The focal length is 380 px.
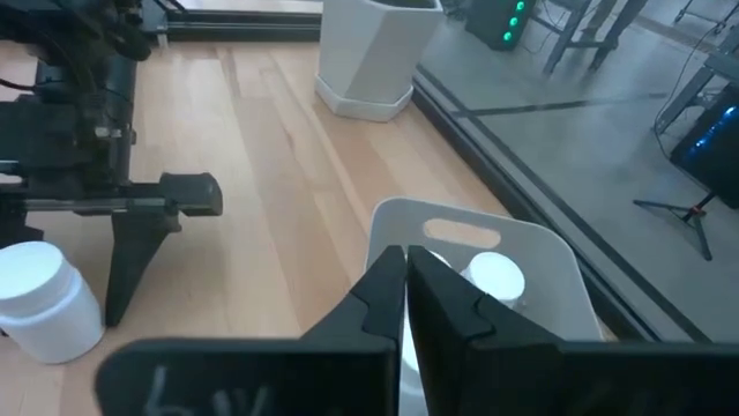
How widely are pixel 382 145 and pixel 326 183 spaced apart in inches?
3.95

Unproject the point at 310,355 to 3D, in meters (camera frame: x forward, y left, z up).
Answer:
(0.034, 0.005, -0.014)

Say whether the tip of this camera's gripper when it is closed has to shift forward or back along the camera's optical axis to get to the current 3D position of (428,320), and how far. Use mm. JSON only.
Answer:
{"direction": "back", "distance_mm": 27}

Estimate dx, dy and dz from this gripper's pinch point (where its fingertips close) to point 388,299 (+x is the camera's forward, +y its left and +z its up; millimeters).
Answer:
(-36, 7, 1)

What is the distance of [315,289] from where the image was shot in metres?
0.29

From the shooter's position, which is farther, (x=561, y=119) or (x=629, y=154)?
(x=561, y=119)

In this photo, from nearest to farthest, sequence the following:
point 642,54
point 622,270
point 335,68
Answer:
point 335,68, point 622,270, point 642,54

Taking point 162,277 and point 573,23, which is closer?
point 162,277

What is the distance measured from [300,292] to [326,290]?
2.0cm

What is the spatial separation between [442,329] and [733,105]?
9.854ft

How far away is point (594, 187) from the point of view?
208.6 cm

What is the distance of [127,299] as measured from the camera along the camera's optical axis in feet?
0.81

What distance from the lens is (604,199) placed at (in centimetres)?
203.1

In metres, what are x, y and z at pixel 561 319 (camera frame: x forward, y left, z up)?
(0.240, -0.125, -0.072)

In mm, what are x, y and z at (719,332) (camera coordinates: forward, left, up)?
(1505, -1425, -504)

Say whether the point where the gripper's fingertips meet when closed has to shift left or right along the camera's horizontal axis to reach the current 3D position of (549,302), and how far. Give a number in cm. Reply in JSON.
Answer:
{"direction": "right", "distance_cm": 11.5}

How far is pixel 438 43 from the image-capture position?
126.11 inches

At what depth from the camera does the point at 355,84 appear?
0.44 metres

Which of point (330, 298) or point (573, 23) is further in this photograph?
point (573, 23)

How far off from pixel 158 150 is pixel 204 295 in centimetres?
18.0

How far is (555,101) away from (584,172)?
87.8cm

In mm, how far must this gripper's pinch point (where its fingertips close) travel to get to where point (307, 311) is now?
187

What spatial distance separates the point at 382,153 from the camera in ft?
1.42

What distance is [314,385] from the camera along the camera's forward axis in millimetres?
34

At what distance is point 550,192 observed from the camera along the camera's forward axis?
1.98 m

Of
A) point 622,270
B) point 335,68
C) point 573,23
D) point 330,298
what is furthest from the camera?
point 573,23

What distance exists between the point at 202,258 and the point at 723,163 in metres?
2.95
